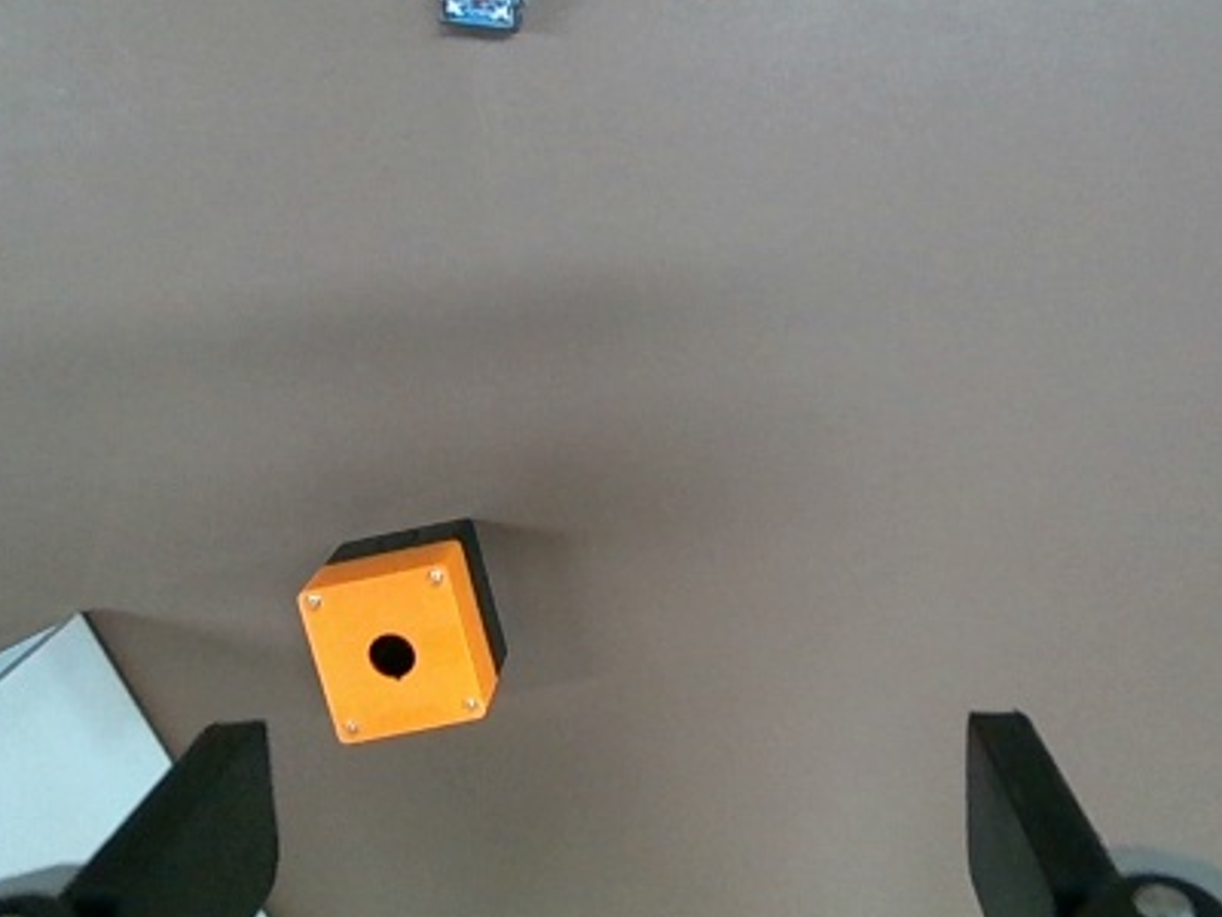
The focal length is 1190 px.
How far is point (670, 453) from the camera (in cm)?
59.0
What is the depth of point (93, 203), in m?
0.57
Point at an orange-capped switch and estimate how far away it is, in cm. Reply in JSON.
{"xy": [407, 646], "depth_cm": 55.4}
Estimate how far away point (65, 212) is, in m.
0.57
